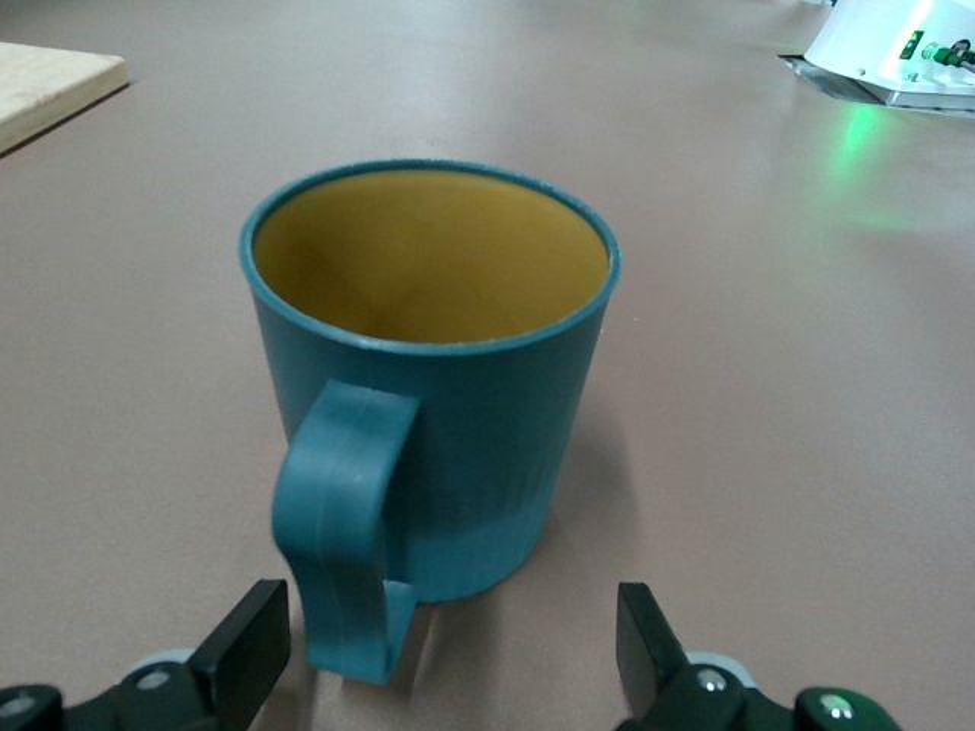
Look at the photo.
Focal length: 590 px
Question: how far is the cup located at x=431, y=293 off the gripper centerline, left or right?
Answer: left by 0.3 inches

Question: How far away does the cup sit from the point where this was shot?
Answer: 6.8 inches

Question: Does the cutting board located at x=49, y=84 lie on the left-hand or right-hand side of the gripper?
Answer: left

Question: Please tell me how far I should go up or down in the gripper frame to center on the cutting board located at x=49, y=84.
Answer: up by 9.1 inches

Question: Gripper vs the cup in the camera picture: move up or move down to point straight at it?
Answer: up

